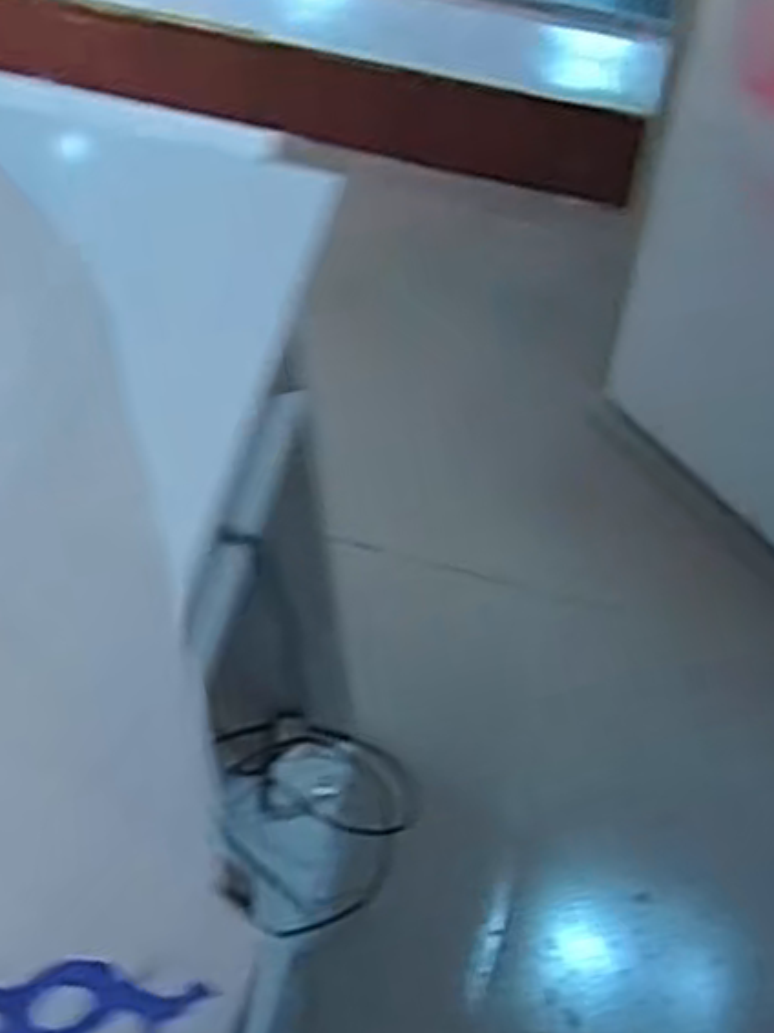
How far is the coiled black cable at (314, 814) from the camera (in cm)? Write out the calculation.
Endpoints: (295, 716), (295, 942)
Physical span ≈ 21.8 cm
Span in the image = 942 - 716 = 226 px
Focal length ≈ 1350 px
Distance from the camera = focal length × physical span / span in the image = 1350 × 21.8 / 226 = 130.2 cm
